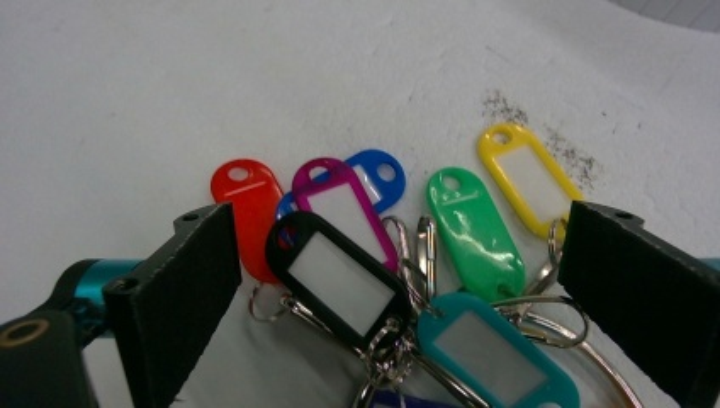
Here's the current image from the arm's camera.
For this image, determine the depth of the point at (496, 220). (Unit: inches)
4.7 in from the camera.
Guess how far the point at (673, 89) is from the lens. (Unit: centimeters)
The depth is 14.6 cm.
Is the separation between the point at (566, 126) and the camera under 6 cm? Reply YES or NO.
NO
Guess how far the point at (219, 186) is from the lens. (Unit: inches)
Looks like 5.0 in.
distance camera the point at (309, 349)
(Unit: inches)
It's roughly 4.3 in from the lens.
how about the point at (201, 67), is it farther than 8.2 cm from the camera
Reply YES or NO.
YES
